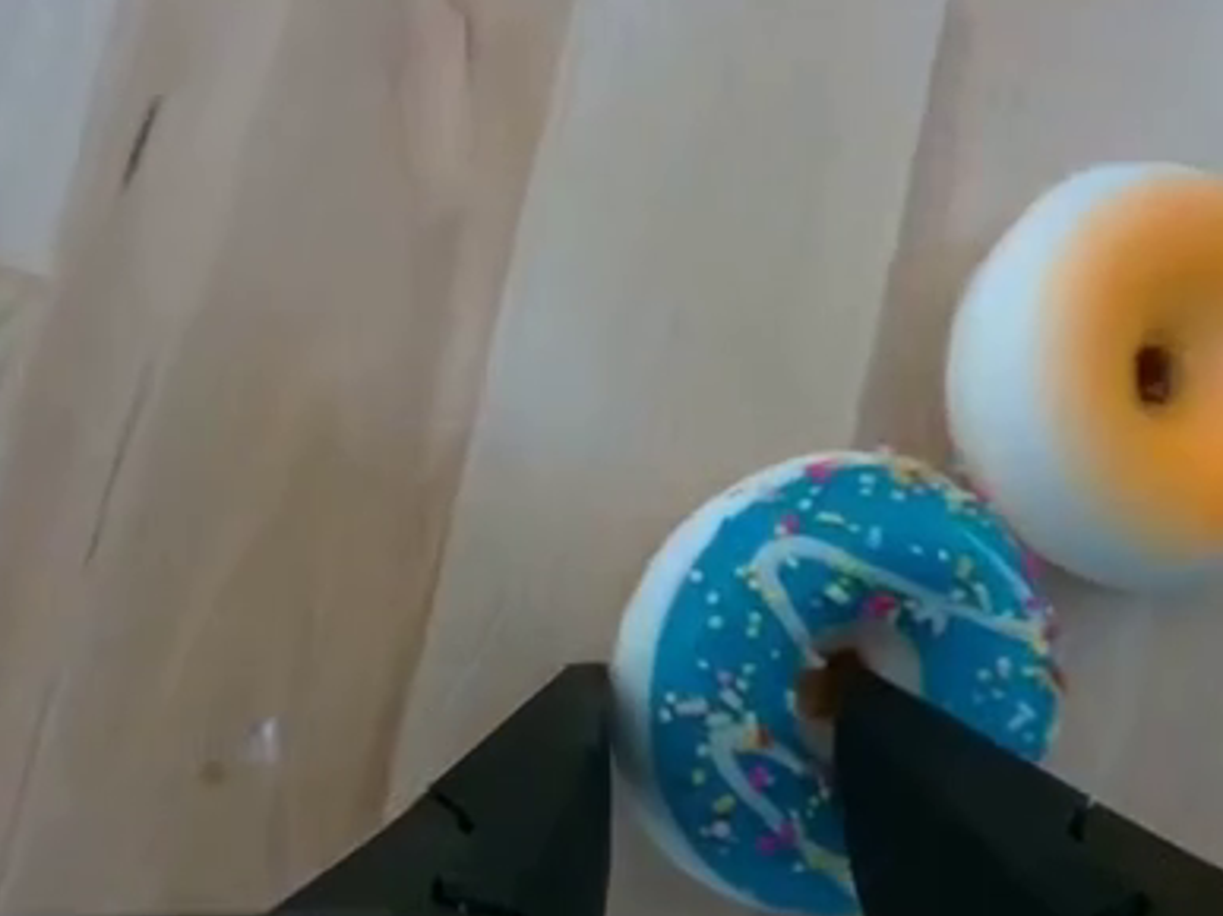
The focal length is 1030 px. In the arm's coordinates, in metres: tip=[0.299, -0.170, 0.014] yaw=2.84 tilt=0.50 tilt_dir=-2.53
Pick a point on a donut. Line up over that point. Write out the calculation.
Donut: pixel (842, 557)
Going straight down, the gripper lands at: (738, 717)
Gap right in the image ≈ 0.007 m
Gap up in the image ≈ 0.017 m
Image right, in the arm's axes = (cos(yaw), sin(yaw)) = (cos(2.84), sin(2.84)) = (-0.955, 0.297)
Image up, in the arm's axes = (-sin(yaw), cos(yaw)) = (-0.297, -0.955)
Move = gap right × image right + gap up × image up = 0.007 × (-0.955, 0.297) + 0.017 × (-0.297, -0.955) = (-0.012, -0.014) m
Target = tip + move = (0.299, -0.170) + (-0.012, -0.014) = (0.287, -0.184) m
Length of the move = √((-0.012)² + (-0.014)²) = 0.018 m
Lined up before moving (within 0.02 m)? 0.018 < 0.02, so yes
